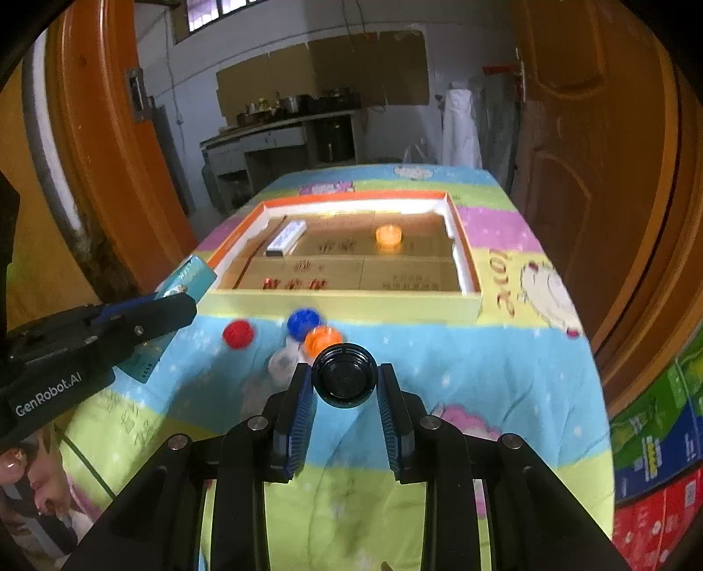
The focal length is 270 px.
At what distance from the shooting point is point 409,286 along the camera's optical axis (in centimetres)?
26.6

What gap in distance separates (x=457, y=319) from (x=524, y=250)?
0.17m

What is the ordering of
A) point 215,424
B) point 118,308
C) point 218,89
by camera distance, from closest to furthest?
1. point 118,308
2. point 215,424
3. point 218,89

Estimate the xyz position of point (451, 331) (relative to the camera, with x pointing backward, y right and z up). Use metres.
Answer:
(-0.219, 0.090, -0.027)

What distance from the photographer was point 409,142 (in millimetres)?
1849

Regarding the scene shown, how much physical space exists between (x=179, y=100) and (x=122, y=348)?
3107 mm

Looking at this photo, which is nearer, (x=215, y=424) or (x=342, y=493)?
(x=342, y=493)

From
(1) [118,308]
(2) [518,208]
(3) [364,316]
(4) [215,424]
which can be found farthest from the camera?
(2) [518,208]

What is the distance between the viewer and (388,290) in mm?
266

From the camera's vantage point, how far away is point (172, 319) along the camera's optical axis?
0.397 ft

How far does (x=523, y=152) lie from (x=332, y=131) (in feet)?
4.05

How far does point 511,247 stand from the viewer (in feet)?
0.98

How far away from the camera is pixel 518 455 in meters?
0.06

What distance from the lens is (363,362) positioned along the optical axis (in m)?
0.12

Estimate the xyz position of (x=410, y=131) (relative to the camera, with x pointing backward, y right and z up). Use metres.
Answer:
(-1.792, 0.496, 1.322)

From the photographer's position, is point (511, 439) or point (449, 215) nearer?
point (511, 439)

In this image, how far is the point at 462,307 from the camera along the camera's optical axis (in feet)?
0.69

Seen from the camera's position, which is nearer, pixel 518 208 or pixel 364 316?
pixel 364 316

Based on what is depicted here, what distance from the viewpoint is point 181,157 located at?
2243 millimetres

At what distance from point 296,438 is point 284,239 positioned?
0.963 ft

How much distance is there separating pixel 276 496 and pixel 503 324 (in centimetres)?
22.8

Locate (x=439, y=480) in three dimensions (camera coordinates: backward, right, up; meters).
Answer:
(-0.051, 0.022, -0.043)

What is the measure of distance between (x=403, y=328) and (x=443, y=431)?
162mm
